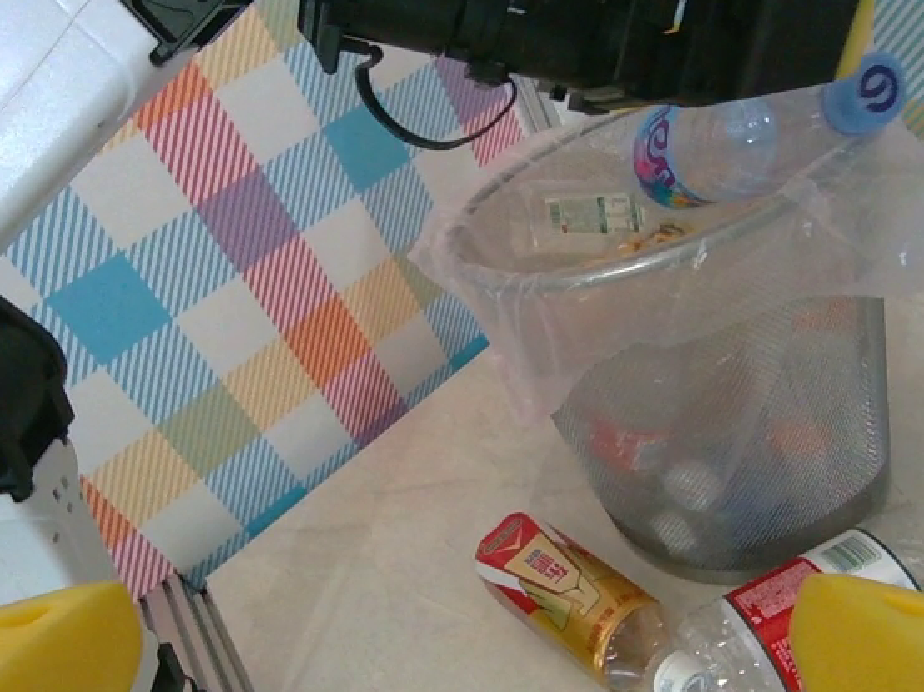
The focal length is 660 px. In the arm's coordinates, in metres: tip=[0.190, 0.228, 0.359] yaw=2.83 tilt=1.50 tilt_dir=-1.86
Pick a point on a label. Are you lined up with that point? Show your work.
Label: at (566, 589)
Spot straight below the gripper: below the image
Offset right in the image ~ -0.043 m
Offset up in the image ~ 0.239 m
Image right, in the arm's axes = (cos(yaw), sin(yaw)) = (cos(2.83), sin(2.83)) = (-0.952, 0.307)
Image up, in the arm's axes = (-sin(yaw), cos(yaw)) = (-0.307, -0.952)
Move = offset right * image right + offset up * image up = -0.043 * (-0.952, 0.307) + 0.239 * (-0.307, -0.952) = (-0.032, -0.241) m
New position = tip + move = (0.190, 0.228) + (-0.032, -0.241) = (0.158, -0.013) m
Length of the move = sqrt((-0.032)**2 + (-0.241)**2) = 0.243 m
Lined up (within 0.02 m)? 0.243 >= 0.02, so no
